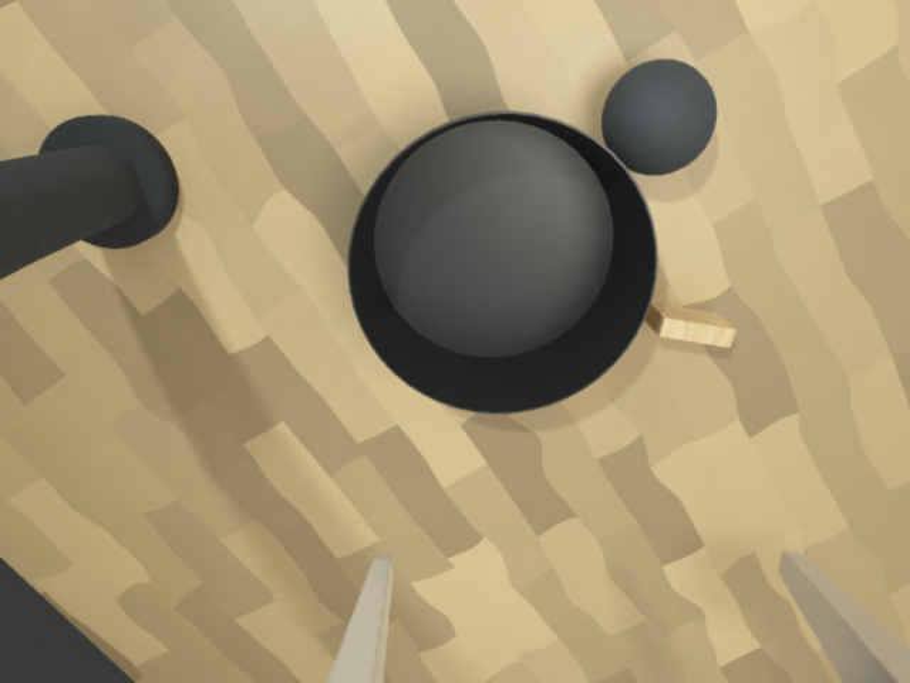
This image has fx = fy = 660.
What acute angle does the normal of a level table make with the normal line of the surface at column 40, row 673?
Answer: 90 deg
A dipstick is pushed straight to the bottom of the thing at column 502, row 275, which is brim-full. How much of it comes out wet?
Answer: 3.2 in
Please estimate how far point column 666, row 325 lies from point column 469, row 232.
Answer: 6.1 in
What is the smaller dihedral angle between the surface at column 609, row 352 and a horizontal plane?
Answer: 88 deg
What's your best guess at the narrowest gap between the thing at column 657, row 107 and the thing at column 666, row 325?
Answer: 4.0 in
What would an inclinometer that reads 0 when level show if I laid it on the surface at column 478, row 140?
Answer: 0 deg
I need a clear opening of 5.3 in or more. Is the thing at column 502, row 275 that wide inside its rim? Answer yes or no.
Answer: yes
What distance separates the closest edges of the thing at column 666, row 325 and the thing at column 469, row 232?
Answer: 1.4 in
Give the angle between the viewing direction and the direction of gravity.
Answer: 21 deg
